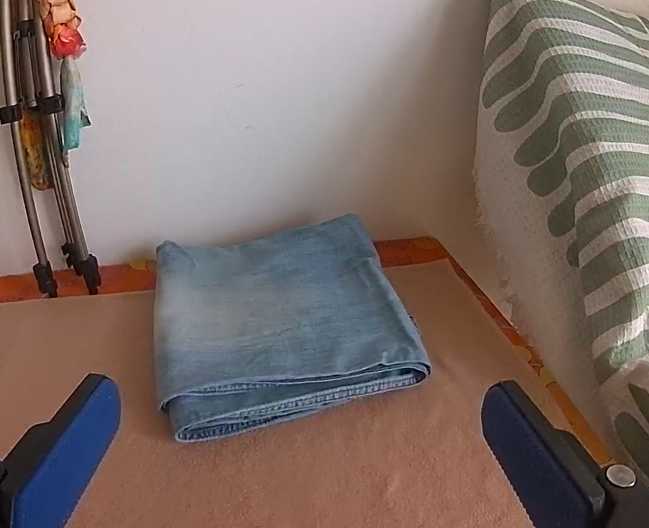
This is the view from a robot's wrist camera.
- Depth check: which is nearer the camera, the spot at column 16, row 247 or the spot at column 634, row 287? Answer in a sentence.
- In the comparison between the spot at column 16, row 247 and the spot at column 634, row 287, the closer to the camera is the spot at column 634, row 287.
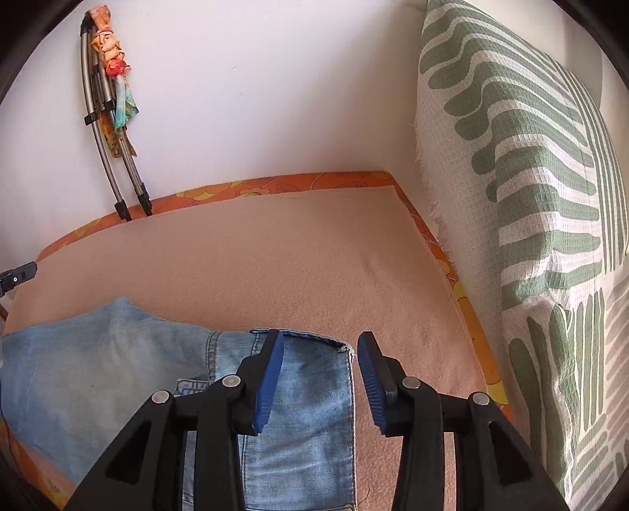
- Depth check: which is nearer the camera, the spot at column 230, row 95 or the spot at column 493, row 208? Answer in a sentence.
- In the comparison between the spot at column 230, row 95 and the spot at column 493, row 208, the closer to the camera is the spot at column 493, row 208.
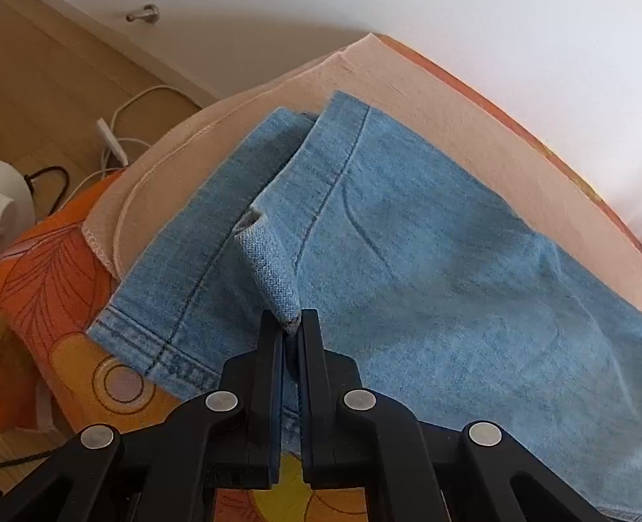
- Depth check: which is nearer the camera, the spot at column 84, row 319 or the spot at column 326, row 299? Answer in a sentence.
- In the comparison between the spot at column 84, row 319 and the spot at column 326, row 299, the closer to the camera is the spot at column 84, row 319.
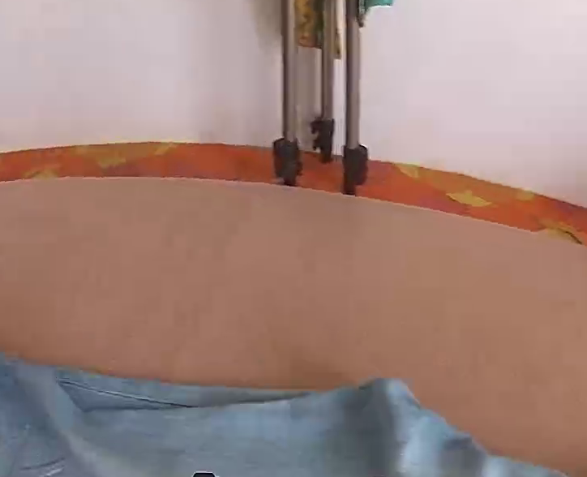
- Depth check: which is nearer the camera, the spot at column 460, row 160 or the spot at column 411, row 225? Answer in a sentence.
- In the comparison between the spot at column 460, row 160 and the spot at column 411, row 225, the closer to the camera is the spot at column 411, row 225.
